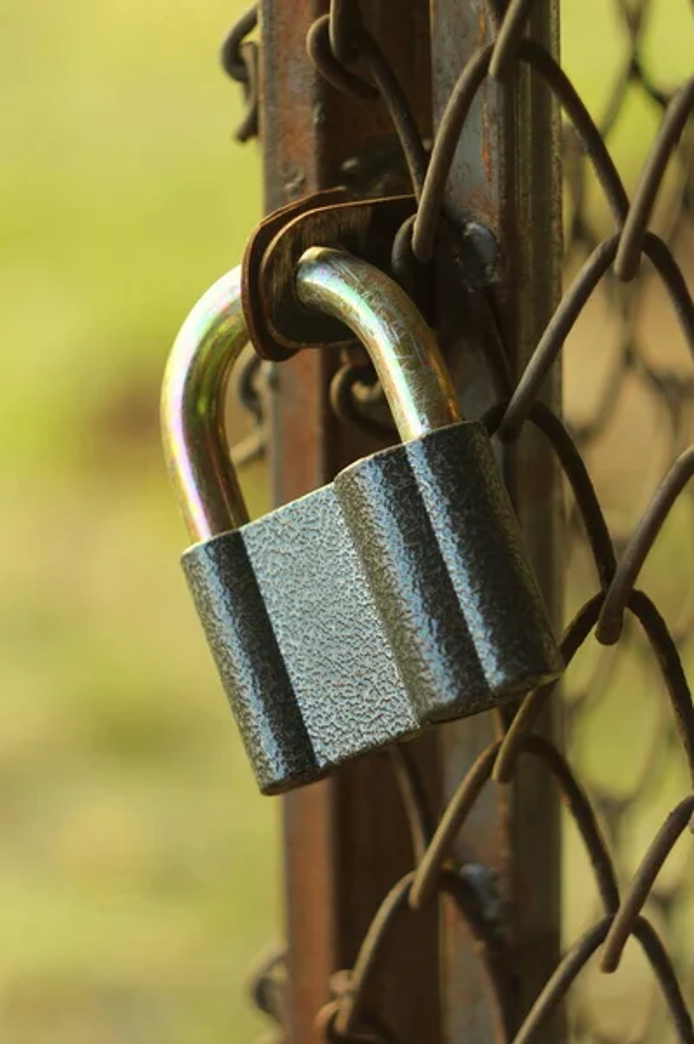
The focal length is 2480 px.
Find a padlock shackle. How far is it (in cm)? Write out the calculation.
Position in the image: (204, 411)
Edges: (200, 540), (228, 272)
Size in the image = √((228 − 200)² + (540 − 272)²) = 269 px
Physical size ≈ 5.0 cm
Distance = focal length × physical size ÷ size in the image = 2480 × 5.0 ÷ 269 = 46.1 cm
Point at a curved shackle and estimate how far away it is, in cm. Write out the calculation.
Position in the image: (225, 345)
Edges: (166, 442), (416, 310)
Size in the image = √((416 − 166)² + (442 − 310)²) = 283 px
Physical size ≈ 5.2 cm
Distance = focal length × physical size ÷ size in the image = 2480 × 5.2 ÷ 283 = 45.6 cm
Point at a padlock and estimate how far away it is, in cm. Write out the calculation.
Position in the image: (350, 547)
Edges: (303, 260), (397, 740)
Size in the image = √((397 − 303)² + (740 − 260)²) = 489 px
Physical size ≈ 8.5 cm
Distance = focal length × physical size ÷ size in the image = 2480 × 8.5 ÷ 489 = 43.1 cm
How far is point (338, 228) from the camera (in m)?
0.447
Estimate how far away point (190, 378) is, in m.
0.460
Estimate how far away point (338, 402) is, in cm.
49.8
